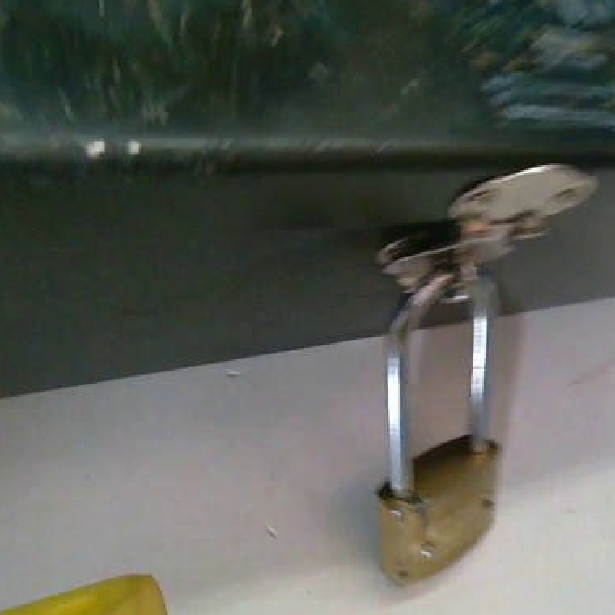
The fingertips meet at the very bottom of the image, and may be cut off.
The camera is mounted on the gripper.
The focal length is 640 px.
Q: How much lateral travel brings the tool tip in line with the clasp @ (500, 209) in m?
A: Right 0.013 m
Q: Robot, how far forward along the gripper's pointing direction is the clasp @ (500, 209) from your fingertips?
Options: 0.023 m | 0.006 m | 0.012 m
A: 0.023 m
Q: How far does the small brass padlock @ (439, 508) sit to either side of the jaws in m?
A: Right 0.007 m
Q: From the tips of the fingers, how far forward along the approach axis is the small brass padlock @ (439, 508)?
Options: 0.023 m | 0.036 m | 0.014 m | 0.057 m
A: 0.036 m
